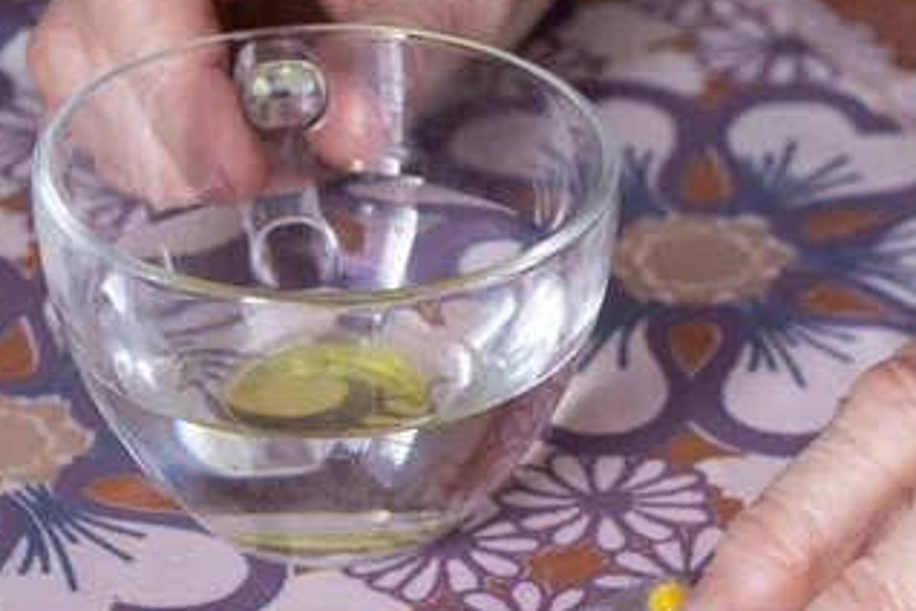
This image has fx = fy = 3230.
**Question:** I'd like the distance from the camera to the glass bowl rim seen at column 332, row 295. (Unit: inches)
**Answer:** ~19.8 in.

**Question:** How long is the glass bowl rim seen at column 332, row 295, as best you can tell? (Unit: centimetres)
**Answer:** ~9.8 cm.

